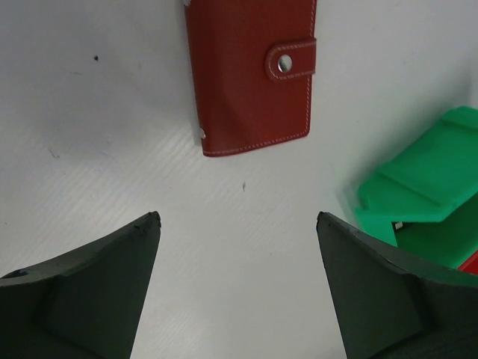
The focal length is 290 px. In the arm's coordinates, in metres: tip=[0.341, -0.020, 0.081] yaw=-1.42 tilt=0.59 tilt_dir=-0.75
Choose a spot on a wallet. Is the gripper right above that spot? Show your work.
Wallet: pixel (252, 46)
Spot straight below the gripper: (192, 163)
Offset right in the picture ≈ 0.035 m
Offset up in the picture ≈ 0.074 m
Picture right, in the arm's axes = (cos(yaw), sin(yaw)) = (cos(-1.42), sin(-1.42)) = (0.150, -0.989)
Picture up, in the arm's axes = (-sin(yaw), cos(yaw)) = (0.989, 0.150)
Move = offset right × picture right + offset up × picture up = 0.035 × (0.150, -0.989) + 0.074 × (0.989, 0.150) = (0.078, -0.024) m
New position = tip + move = (0.341, -0.020) + (0.078, -0.024) = (0.419, -0.044) m
Distance to move = √(0.078² + (-0.024)²) = 0.082 m
Lined up (within 0.02 m)? 0.082 ≥ 0.02, so no
